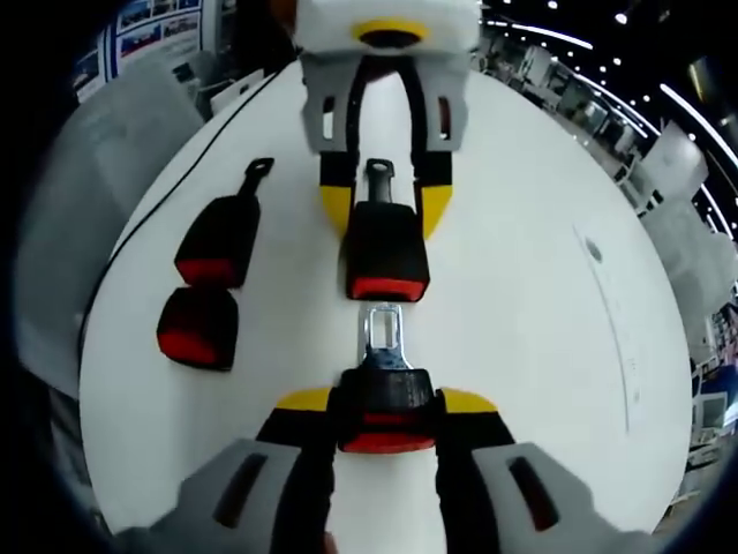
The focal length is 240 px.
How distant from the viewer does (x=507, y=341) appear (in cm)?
16.1

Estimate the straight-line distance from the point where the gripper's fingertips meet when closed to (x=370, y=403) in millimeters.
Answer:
25

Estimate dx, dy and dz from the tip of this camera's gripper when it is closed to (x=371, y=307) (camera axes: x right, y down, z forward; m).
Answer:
(-0.007, -0.046, 0.033)

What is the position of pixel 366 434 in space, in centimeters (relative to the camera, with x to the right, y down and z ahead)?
(-0.5, 7.0, 9.7)

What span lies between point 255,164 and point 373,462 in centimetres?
27.2

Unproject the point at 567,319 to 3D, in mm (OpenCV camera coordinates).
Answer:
(185, 35, 181)

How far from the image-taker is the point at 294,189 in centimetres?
20.5

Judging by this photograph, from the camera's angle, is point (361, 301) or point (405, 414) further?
point (361, 301)

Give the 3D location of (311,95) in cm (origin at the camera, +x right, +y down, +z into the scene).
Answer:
(-3.4, -9.9, 9.8)

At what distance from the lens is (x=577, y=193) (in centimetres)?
33.1

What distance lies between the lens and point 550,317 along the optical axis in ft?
0.58

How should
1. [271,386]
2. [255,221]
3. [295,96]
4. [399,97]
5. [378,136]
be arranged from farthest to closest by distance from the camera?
[399,97] → [295,96] → [378,136] → [255,221] → [271,386]

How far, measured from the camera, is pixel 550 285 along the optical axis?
0.644 ft

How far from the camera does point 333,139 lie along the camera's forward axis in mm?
117

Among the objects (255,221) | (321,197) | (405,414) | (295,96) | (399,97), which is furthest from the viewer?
(399,97)

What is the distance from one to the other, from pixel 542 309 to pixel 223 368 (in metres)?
0.25

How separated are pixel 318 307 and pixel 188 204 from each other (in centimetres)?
18.0

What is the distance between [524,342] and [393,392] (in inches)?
4.78

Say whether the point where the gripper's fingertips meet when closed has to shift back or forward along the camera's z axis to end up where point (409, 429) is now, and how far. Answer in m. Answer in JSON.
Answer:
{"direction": "back", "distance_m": 0.026}

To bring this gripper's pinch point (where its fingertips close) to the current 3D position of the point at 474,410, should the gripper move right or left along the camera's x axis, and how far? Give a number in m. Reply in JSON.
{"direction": "right", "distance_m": 0.035}

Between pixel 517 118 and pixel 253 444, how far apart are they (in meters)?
0.82

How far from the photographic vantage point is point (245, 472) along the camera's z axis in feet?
0.15

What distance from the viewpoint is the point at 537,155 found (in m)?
0.37

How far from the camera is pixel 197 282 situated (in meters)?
0.13

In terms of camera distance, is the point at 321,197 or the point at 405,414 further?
the point at 321,197

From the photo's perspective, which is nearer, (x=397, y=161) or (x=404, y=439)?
(x=404, y=439)
